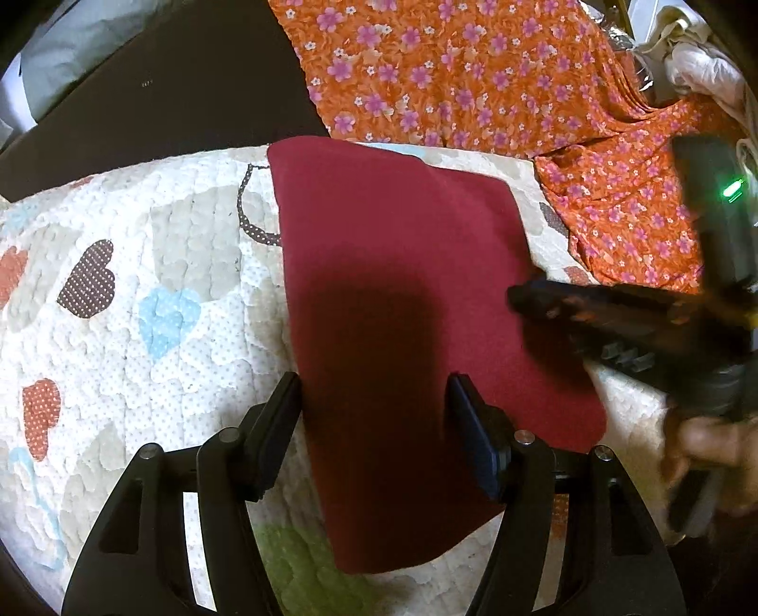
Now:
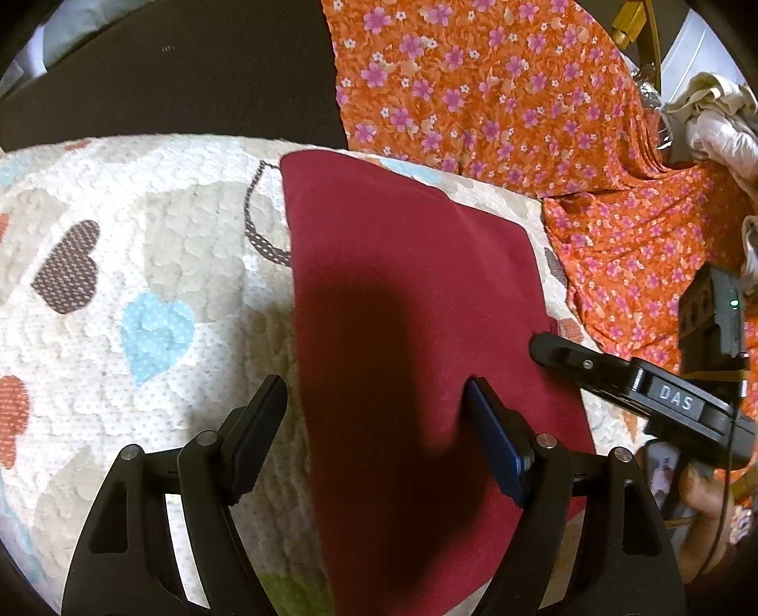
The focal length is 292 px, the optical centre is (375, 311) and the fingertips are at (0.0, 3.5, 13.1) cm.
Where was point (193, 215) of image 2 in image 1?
[193, 219]
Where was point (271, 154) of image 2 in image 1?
[258, 157]
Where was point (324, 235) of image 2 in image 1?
[311, 217]
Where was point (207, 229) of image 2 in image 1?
[206, 228]
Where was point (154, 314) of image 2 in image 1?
[166, 303]
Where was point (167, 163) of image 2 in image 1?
[166, 181]
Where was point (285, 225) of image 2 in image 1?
[275, 213]
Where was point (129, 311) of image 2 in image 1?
[144, 304]
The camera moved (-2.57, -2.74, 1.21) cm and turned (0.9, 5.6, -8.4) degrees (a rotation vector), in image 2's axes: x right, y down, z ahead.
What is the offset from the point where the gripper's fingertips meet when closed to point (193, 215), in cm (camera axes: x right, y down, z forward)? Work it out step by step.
In image 1: (193, 219)
Lens distortion: too large to triangulate
Estimated depth ≈ 17.9 cm
Right of the camera ≈ -13.6 cm
Down from the camera ≈ -7.2 cm
From the fingertips = (right, down, depth) - fingertips = (-13.6, -7.2, 17.9) - (0.0, 3.5, 13.1) = (-13.6, -10.7, 4.8) cm
Between the fingers? no
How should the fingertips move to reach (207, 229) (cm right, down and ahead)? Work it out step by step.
In image 1: (206, 228)
Lens distortion: too large to triangulate
Estimated depth ≈ 17.8 cm
Right of the camera ≈ -12.0 cm
Down from the camera ≈ -5.8 cm
From the fingertips = (right, down, depth) - fingertips = (-12.0, -5.8, 17.8) - (0.0, 3.5, 13.1) = (-12.0, -9.3, 4.7) cm
Between the fingers? no
